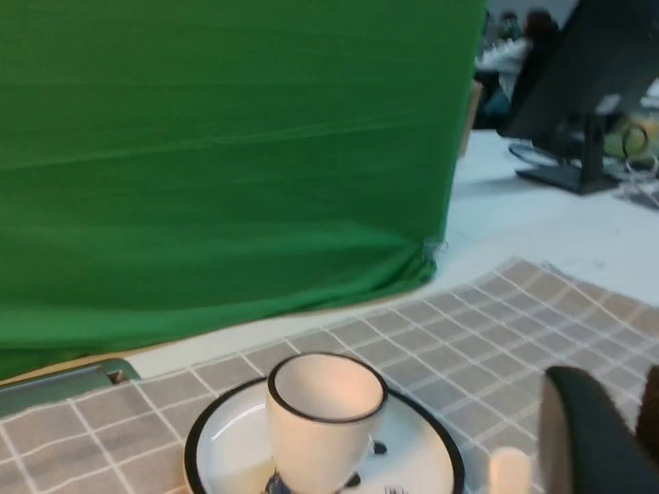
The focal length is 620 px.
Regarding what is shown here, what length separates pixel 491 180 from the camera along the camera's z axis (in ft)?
4.215

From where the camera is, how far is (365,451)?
39.1 cm

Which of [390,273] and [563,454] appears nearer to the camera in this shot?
[563,454]

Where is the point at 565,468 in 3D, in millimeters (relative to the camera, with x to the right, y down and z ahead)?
(36, 34, 93)

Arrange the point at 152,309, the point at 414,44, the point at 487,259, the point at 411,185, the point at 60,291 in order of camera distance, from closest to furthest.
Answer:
the point at 60,291
the point at 152,309
the point at 414,44
the point at 411,185
the point at 487,259

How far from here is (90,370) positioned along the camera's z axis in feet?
1.666

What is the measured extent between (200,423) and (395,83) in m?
0.372

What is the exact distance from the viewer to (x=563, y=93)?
3.925 ft

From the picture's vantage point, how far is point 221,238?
0.569 metres

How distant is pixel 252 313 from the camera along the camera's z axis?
611 millimetres

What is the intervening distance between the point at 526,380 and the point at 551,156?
1149 millimetres

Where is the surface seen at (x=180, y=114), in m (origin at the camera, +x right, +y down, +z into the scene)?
(-0.117, -0.104, 0.502)

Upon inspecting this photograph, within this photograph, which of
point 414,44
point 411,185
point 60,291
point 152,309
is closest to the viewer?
point 60,291

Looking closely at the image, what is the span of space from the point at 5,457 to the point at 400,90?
0.458 metres

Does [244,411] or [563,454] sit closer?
[563,454]

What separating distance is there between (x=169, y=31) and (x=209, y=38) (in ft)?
0.104

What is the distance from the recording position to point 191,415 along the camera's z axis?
1.553 feet

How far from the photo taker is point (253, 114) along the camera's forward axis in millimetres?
541

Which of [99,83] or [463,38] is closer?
[99,83]

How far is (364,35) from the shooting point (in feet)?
1.879

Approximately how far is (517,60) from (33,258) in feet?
15.018

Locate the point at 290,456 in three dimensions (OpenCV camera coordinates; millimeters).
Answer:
(-24, 128, 380)

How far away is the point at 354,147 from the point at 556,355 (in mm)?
301
